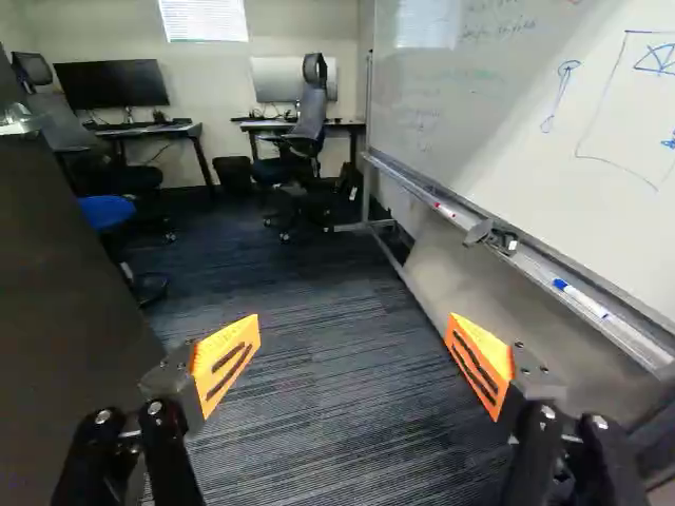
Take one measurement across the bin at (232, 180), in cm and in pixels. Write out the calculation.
True size ≈ 41.9 cm
Endpoints: (231, 156), (233, 195)
Size in pixels = √((233 - 231)² + (195 - 156)²) = 39 px
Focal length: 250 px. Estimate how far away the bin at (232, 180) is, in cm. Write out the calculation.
Depth = focal length × true size / size in pixels = 250 × 41.9 / 39 = 268.6 cm
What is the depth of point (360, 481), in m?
0.829
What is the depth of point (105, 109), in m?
2.391
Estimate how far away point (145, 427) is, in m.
0.096
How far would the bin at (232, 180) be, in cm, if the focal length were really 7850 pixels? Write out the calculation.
Depth = focal length × true size / size in pixels = 7850 × 41.9 / 39 = 8433.7 cm
